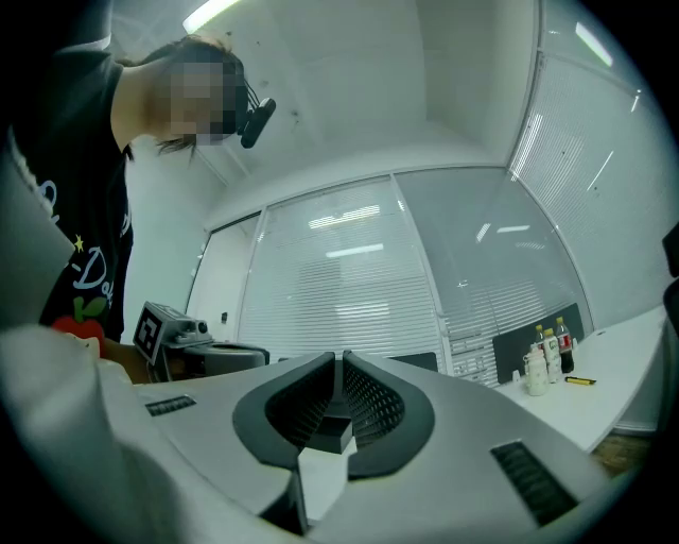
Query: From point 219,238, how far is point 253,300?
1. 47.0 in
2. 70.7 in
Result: 1
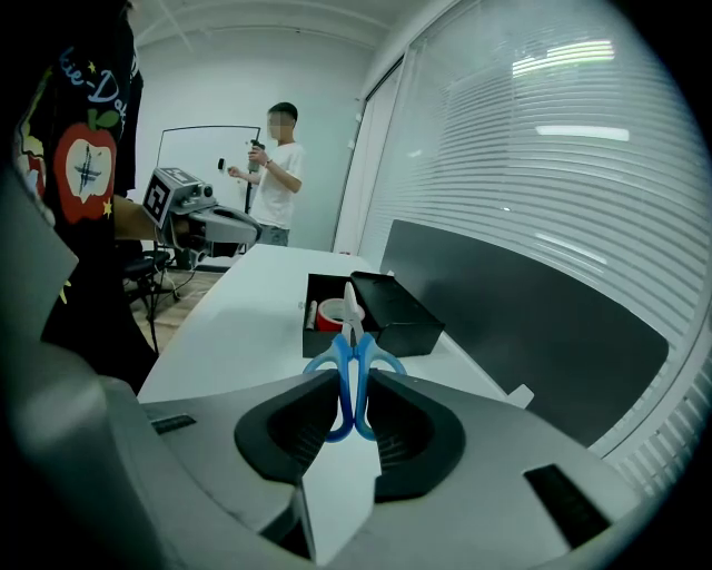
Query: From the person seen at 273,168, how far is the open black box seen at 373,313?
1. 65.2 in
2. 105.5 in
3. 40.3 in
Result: 3
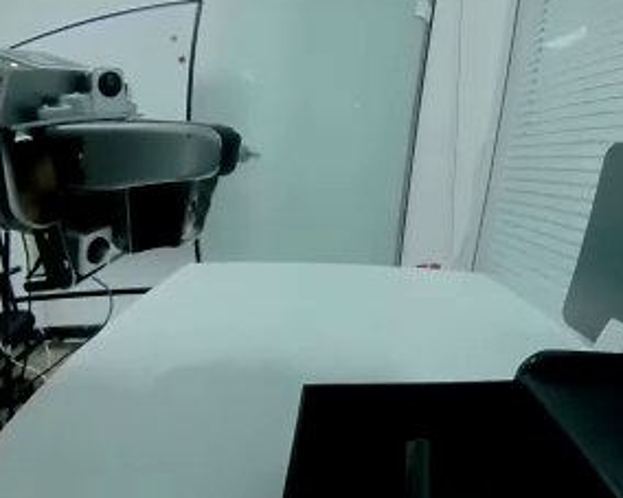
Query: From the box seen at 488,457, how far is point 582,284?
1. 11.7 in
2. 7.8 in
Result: 1
